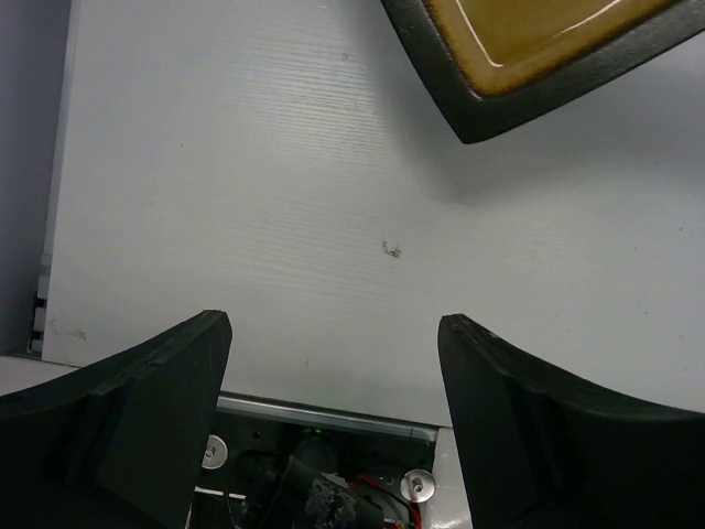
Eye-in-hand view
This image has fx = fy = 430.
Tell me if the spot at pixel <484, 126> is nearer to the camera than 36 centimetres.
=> Yes.
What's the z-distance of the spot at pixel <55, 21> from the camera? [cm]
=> Roughly 34.5 centimetres.
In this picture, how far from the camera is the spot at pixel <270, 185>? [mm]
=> Roughly 349 millimetres.
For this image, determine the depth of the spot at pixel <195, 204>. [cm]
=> Roughly 35.2 centimetres.
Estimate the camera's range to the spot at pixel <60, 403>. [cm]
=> Roughly 6.7 centimetres.
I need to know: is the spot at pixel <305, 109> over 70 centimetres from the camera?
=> No.
